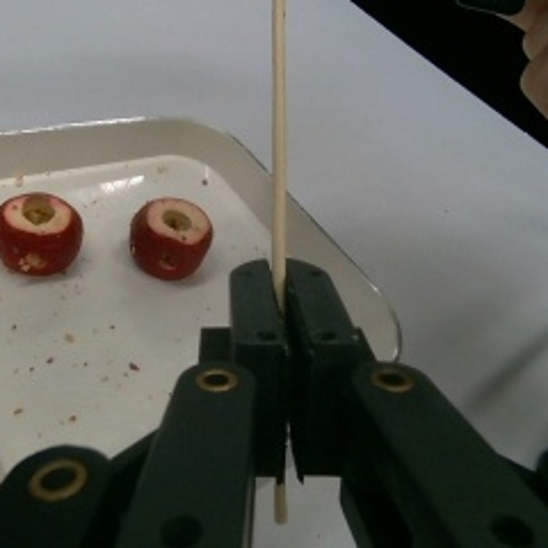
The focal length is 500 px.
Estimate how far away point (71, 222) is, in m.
0.166
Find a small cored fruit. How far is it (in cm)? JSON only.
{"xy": [37, 222], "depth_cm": 16.6}
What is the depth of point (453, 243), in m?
0.272
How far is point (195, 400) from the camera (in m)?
0.065
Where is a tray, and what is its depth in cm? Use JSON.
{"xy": [60, 352], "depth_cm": 15.3}
